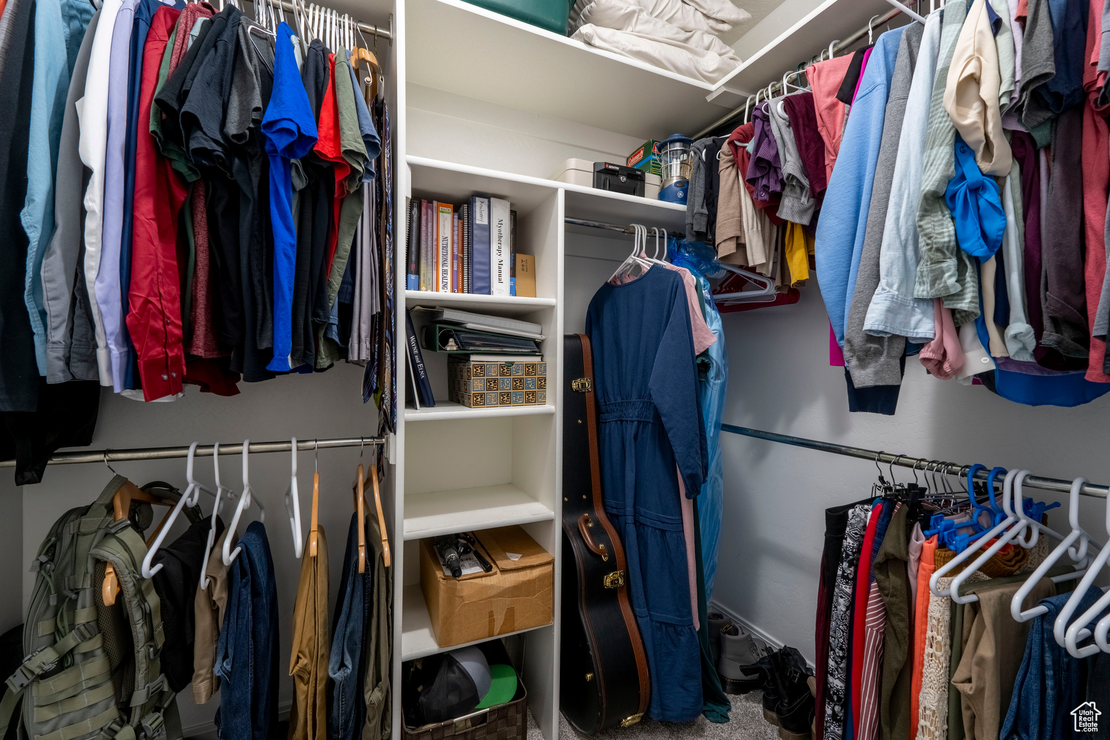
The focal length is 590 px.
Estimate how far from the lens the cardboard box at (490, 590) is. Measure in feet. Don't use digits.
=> Five feet.
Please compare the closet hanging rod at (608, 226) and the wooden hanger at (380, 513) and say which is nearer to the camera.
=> The wooden hanger.
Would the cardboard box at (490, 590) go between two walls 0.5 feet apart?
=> No.
